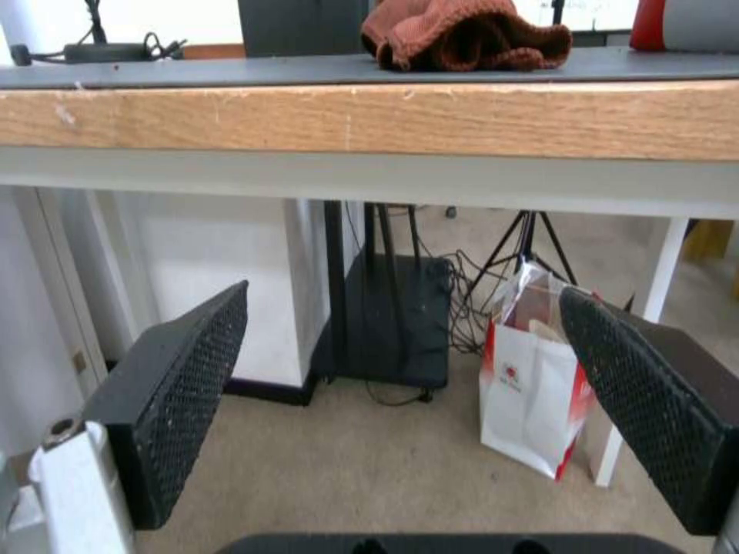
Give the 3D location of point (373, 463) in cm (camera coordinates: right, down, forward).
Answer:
(1.1, 37.0, 103.0)

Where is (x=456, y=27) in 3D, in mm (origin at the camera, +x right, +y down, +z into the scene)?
(44, -97, 188)

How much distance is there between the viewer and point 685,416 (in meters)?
0.073

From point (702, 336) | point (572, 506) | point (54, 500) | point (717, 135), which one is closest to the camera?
point (54, 500)

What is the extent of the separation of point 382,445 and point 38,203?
99.0 centimetres

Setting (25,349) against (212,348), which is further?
(25,349)

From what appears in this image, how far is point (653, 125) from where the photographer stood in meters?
0.150

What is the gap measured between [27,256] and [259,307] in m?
0.545

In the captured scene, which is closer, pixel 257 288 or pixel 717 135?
pixel 717 135

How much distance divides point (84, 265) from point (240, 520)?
757mm

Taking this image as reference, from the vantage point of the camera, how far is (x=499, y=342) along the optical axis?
93.2cm

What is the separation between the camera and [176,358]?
0.274 feet

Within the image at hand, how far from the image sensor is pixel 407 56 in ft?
0.625

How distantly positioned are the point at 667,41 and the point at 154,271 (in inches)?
46.82

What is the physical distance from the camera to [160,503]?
0.075 m

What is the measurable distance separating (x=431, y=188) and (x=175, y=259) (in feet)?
3.466

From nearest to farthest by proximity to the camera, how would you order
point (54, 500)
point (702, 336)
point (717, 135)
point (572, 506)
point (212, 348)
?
1. point (54, 500)
2. point (212, 348)
3. point (717, 135)
4. point (572, 506)
5. point (702, 336)

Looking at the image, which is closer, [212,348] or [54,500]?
[54,500]

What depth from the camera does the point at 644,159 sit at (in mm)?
154

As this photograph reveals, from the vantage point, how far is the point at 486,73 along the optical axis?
19.1cm

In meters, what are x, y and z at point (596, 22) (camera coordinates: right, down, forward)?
(1.255, -1.086, 2.051)

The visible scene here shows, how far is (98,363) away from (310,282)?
0.649 m

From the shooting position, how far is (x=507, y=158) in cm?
17.2
